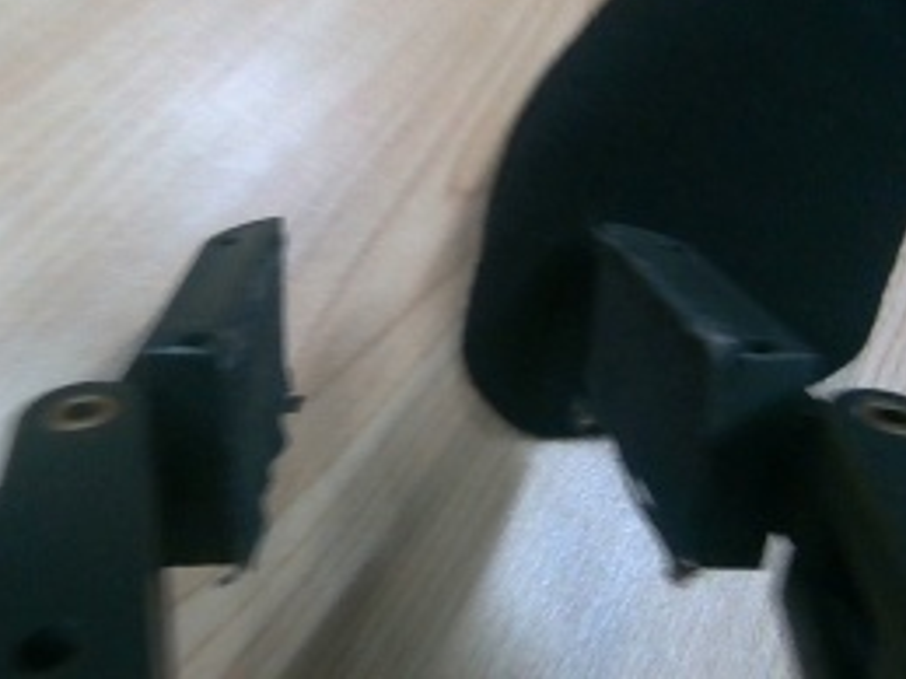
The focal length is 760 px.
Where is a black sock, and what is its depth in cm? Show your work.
Location: (753, 96)
Endpoints: (582, 36), (900, 233)
Apparent span = √((900 - 582)² + (233 - 36)²) = 374 px
True span ≈ 7.3 cm
Depth = focal length × true span / apparent span = 760 × 7.3 / 374 = 14.8 cm
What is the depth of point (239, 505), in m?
0.08
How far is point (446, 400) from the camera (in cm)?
12.1
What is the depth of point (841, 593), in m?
0.06
